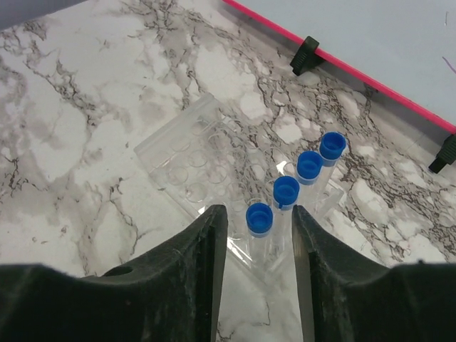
How big is the gap between the gripper tips and the lid located at (331, 149)? about 5.2 cm
Fingertips to the blue cap located at (258, 215): how far? about 0.5 cm
